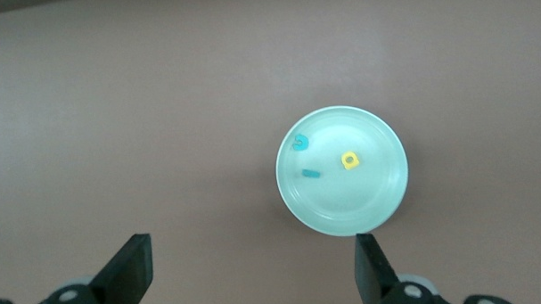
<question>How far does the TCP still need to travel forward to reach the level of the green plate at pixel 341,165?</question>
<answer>14.8 inches.</answer>
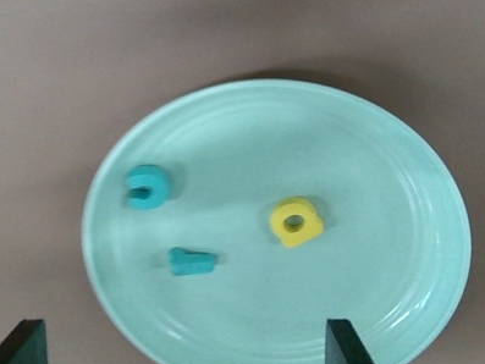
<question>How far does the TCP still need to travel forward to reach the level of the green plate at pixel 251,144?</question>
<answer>3.4 inches.</answer>
